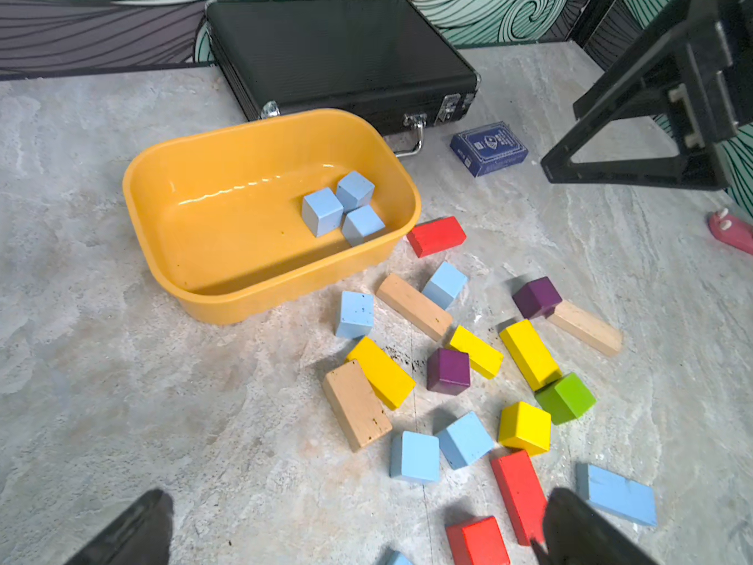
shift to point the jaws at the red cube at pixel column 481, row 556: Right by 86 millimetres, then down by 185 millimetres.
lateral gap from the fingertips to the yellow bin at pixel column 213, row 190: Left by 147 millimetres.
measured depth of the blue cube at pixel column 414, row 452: 284 millimetres.
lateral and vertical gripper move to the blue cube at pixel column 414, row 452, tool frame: Right by 43 millimetres, then down by 144 millimetres.
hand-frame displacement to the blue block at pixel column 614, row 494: Right by 216 millimetres, then down by 199 millimetres, then forward by 145 millimetres.
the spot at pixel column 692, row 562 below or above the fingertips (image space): Below.
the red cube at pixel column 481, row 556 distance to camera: 260 millimetres.
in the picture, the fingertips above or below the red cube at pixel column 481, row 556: Above.
